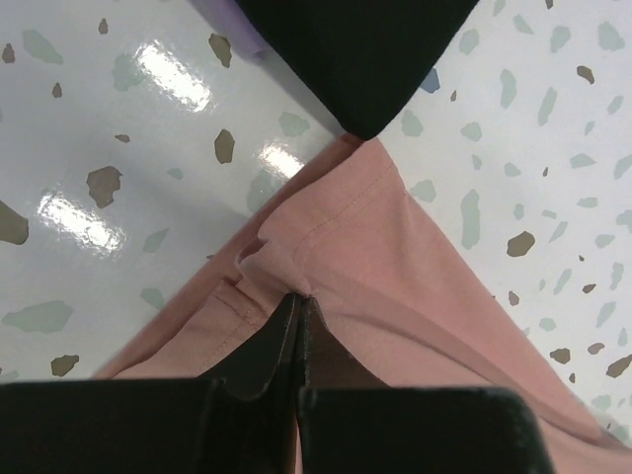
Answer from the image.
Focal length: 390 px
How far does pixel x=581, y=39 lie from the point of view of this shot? About 195 millimeters
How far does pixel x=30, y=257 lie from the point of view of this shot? About 151 millimeters
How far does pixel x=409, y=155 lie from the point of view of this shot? About 185 millimeters
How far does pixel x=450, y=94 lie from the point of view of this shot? About 183 millimeters
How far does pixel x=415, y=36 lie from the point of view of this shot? About 144 millimeters
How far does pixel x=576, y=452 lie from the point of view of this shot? About 262 millimeters
